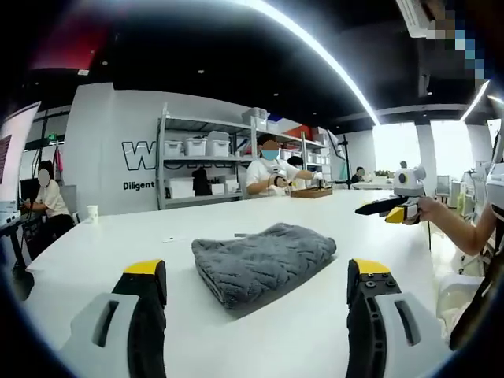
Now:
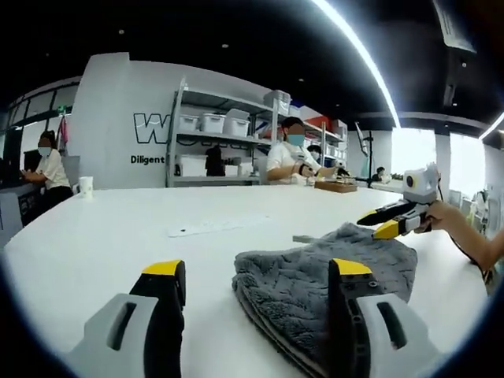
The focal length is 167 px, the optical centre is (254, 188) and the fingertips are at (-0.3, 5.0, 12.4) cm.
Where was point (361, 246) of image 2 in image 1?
[283, 237]
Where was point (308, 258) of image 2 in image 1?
[236, 244]
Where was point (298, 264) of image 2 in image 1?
[227, 246]
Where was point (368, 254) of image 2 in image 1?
[283, 242]
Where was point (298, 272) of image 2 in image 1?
[225, 250]
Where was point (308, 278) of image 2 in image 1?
[231, 253]
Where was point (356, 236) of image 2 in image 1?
[282, 231]
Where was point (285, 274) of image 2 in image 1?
[218, 251]
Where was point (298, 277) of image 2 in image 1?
[225, 253]
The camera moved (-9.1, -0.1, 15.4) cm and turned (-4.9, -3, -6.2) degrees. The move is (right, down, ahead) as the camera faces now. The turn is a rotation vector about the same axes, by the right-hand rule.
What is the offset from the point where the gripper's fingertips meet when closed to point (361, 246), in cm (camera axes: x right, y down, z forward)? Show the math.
Match in image 1: (283, 237)
Lens distortion: too large to triangulate
Depth ≈ 19.4 cm
Right of the camera ≈ 15.4 cm
Down from the camera ≈ 8.4 cm
Offset = (right, down, depth) - fingertips = (15.4, 8.4, 19.4) - (-0.3, 5.0, 12.4) = (15.7, 3.4, 7.0) cm
Between the fingers? no
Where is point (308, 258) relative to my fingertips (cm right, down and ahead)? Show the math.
Match in image 1: (236, 244)
Lens distortion: too large to triangulate
Depth ≈ 17.0 cm
Right of the camera ≈ 6.0 cm
Down from the camera ≈ 7.9 cm
Offset = (right, down, depth) - fingertips = (6.0, 7.9, 17.0) - (-0.3, 5.0, 12.4) = (6.3, 2.9, 4.6) cm
Between the fingers? no
